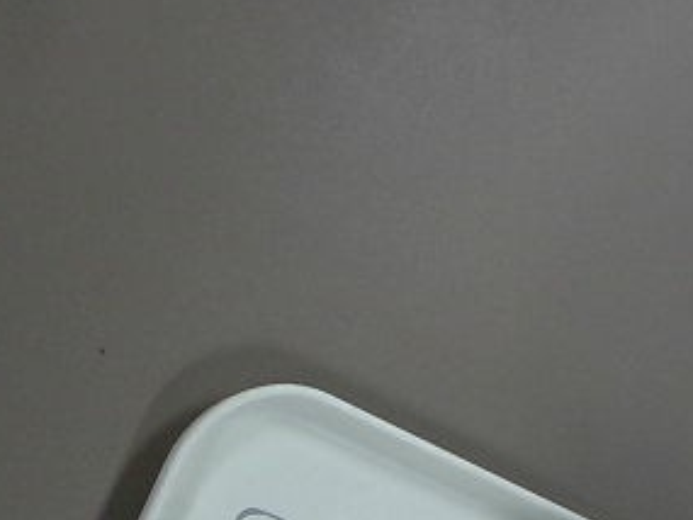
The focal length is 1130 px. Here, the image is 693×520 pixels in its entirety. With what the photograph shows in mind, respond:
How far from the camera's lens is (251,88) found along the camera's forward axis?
0.324 m

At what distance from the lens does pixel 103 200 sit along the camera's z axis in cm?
30.5

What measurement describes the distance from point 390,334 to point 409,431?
3.0 centimetres

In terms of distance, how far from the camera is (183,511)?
1.028ft

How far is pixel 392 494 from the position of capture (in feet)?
1.124

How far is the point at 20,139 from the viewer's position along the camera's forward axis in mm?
295

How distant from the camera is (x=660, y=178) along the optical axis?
39.1 centimetres

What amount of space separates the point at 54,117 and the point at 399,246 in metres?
0.110

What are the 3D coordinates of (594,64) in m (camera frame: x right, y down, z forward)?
(0.084, -0.066, 0.379)

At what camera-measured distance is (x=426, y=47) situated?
1.147ft

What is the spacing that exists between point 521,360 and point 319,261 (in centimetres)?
7.8

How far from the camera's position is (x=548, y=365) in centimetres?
36.9

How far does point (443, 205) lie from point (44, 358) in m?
0.129

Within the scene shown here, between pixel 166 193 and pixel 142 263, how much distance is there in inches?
0.81

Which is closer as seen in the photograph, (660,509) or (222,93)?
(222,93)

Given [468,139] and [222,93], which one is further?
[468,139]

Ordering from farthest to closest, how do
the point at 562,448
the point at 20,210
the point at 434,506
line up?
the point at 562,448 → the point at 434,506 → the point at 20,210

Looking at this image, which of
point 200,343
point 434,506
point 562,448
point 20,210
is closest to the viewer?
point 20,210

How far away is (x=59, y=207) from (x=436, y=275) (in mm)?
117

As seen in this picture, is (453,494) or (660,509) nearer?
(453,494)

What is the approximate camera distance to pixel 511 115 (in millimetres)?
364

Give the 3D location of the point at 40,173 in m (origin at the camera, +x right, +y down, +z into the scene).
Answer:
(-0.081, -0.023, 0.298)

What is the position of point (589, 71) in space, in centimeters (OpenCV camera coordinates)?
(8.2, -6.4, 37.8)
